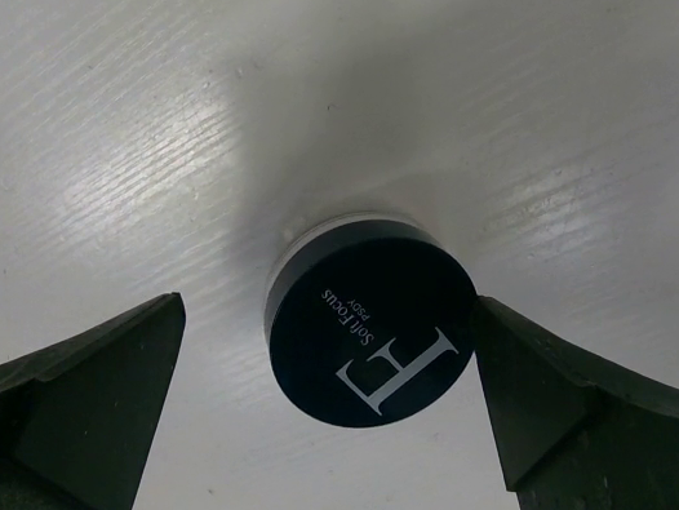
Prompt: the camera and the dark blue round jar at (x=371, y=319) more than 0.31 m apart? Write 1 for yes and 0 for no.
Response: 0

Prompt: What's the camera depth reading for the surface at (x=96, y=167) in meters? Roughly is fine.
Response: roughly 0.17 m

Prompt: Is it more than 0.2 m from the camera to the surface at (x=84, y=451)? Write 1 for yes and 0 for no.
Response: 0

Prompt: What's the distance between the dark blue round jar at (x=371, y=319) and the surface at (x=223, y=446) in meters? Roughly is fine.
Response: roughly 0.11 m

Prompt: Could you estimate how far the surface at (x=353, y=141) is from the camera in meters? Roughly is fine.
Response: roughly 0.16 m

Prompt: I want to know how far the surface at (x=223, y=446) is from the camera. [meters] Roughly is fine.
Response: roughly 0.21 m

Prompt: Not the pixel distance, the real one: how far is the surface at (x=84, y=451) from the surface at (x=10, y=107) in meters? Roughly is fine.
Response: roughly 0.12 m

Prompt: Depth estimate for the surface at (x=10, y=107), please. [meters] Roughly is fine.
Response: roughly 0.16 m

